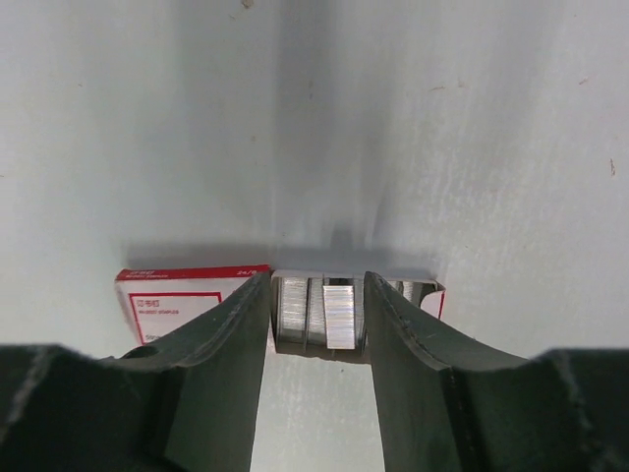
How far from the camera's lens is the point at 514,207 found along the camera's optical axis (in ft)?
0.485

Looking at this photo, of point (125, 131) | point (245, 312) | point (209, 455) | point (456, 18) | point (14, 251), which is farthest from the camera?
point (14, 251)

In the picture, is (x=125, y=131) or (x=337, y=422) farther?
(x=337, y=422)

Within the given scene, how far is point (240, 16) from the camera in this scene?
0.446 ft

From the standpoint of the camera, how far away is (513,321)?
0.164 meters

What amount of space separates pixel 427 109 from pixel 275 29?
2.42 inches

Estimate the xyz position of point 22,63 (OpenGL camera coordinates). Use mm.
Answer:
(-118, 69, -151)

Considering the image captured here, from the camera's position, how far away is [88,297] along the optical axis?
18.3 centimetres

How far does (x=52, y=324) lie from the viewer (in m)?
0.191

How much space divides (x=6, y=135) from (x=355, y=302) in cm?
16.4

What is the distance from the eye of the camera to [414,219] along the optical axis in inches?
6.05

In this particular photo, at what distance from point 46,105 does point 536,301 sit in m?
0.218

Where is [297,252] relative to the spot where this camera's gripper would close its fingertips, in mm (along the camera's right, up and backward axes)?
(-8, 11, -14)

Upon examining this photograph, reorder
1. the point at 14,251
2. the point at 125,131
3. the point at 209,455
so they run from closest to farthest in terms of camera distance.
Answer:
the point at 209,455 < the point at 125,131 < the point at 14,251

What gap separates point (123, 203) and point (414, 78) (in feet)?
0.423

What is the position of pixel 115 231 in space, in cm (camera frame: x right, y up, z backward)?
(-9.1, 0.3, -17.0)

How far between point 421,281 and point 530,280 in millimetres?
45

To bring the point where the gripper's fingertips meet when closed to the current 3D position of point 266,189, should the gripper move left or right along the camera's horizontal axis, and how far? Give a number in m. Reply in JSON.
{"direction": "left", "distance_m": 0.020}

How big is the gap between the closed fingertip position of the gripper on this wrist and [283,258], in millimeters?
23

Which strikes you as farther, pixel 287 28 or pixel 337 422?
pixel 337 422

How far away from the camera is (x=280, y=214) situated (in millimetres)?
159

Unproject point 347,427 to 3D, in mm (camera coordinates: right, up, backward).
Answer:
(14, -94, -191)

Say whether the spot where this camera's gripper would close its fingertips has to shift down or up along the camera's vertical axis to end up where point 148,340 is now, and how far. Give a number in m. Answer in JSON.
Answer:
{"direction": "down", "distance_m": 0.030}

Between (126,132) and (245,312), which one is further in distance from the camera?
(126,132)

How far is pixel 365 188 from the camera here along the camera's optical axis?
15.2 cm

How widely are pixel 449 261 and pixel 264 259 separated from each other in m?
0.077

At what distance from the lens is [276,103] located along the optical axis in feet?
0.475
